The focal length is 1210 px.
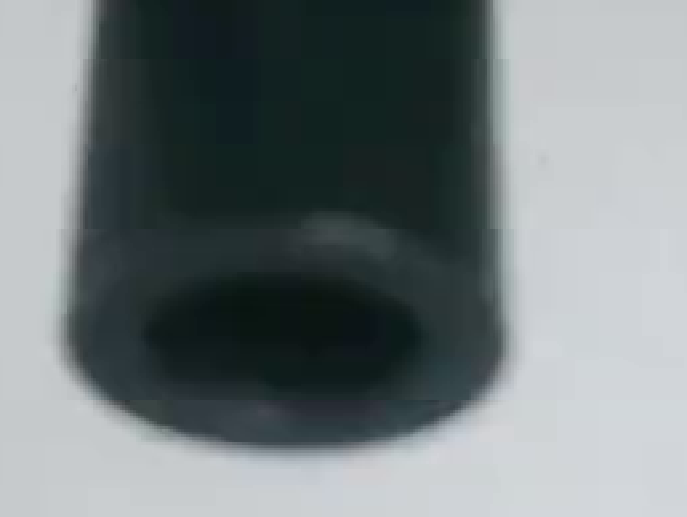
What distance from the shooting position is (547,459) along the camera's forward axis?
32.9 centimetres

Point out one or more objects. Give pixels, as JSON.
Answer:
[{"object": "black sleeve", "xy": [283, 171]}]

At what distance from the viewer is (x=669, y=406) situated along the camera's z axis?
33.7 centimetres

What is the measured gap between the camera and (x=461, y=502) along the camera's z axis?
1.064 ft

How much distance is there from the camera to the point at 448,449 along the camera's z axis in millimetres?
323

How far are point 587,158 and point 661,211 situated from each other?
24 millimetres

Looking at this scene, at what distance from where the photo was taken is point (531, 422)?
1.076 ft

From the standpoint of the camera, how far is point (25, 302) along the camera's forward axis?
0.293 meters

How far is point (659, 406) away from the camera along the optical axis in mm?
336

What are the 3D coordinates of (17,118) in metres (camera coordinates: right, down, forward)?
(-0.080, -0.034, 0.289)

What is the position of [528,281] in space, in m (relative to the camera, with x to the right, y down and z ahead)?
(0.047, 0.005, 0.326)

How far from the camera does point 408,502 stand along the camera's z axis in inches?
12.63
